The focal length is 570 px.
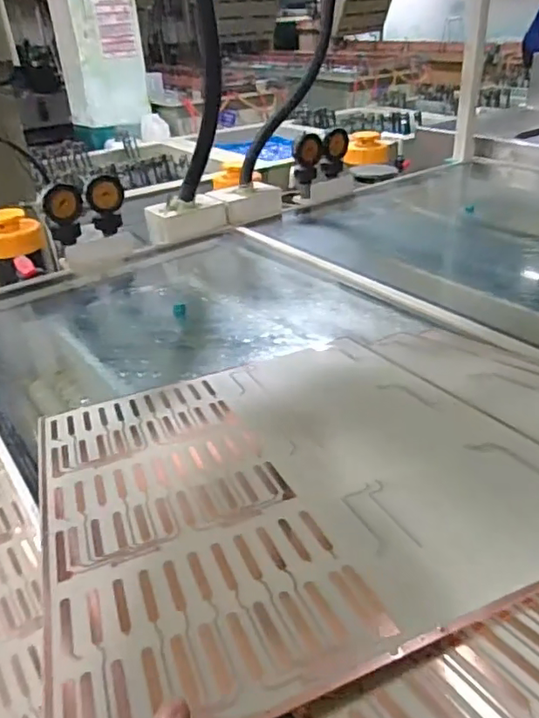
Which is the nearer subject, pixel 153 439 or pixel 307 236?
pixel 153 439

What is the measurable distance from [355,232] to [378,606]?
40.90 inches

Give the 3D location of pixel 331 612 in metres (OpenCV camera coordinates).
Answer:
(0.041, 0.165, 0.368)

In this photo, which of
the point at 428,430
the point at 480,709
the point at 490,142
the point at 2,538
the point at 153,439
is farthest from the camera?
the point at 490,142

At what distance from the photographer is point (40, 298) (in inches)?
43.17

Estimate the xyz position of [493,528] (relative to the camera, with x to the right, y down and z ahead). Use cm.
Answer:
(16.3, 12.4, 41.3)

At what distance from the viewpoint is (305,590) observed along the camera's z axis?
0.39m

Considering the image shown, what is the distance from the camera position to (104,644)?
37.1 cm

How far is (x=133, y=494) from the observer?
0.53 meters

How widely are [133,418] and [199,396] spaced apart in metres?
0.08

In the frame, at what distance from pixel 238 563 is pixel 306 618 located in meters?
0.07

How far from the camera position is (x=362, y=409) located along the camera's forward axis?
0.59 metres

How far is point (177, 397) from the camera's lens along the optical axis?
0.70 metres

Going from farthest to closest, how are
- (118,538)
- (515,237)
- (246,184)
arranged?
(246,184)
(515,237)
(118,538)

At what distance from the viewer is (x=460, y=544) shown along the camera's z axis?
40.2 cm

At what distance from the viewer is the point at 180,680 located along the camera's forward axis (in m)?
0.34

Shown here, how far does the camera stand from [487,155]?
169.1cm

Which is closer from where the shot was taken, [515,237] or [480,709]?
[480,709]

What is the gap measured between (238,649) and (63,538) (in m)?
0.20

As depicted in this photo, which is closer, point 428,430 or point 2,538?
point 428,430

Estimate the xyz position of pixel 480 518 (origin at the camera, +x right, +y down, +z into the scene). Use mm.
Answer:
(158, 119, 424)

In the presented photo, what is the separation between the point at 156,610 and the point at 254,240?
0.94m

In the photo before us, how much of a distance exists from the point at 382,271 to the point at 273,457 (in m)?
0.70
